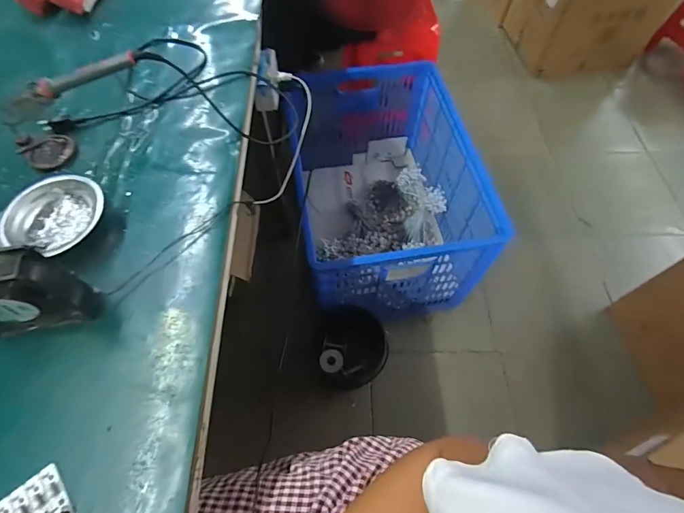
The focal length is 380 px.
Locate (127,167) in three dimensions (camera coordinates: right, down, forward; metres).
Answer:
(-0.322, -0.135, 0.574)

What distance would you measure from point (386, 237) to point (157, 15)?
801 millimetres

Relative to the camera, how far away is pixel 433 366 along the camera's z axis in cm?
114.3

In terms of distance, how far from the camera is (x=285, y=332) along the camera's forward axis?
1111 mm

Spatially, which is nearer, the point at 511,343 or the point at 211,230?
the point at 211,230

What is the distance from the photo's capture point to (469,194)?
100.8 centimetres

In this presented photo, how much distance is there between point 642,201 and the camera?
143.6cm

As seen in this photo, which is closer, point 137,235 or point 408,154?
point 137,235

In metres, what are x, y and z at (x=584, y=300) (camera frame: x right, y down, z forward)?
(0.781, 0.141, 1.231)

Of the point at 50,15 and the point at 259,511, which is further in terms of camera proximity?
the point at 50,15

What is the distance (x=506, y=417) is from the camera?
41.97 inches

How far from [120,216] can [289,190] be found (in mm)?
623

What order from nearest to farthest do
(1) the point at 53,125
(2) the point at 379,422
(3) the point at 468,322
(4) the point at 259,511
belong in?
(4) the point at 259,511 < (1) the point at 53,125 < (2) the point at 379,422 < (3) the point at 468,322

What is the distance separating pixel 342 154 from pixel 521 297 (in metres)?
0.804

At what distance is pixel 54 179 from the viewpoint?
1.721 feet

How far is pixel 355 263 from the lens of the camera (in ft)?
2.700

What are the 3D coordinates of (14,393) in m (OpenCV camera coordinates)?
(-0.376, 0.157, 0.438)

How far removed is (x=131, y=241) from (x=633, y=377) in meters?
1.264

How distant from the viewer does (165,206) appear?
0.539 metres

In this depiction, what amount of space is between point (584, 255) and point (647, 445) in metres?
0.616

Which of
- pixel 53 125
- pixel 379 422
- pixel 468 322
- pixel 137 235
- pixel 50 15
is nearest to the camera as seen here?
pixel 137 235

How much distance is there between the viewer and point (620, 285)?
3.845 ft

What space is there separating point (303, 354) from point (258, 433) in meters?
0.233
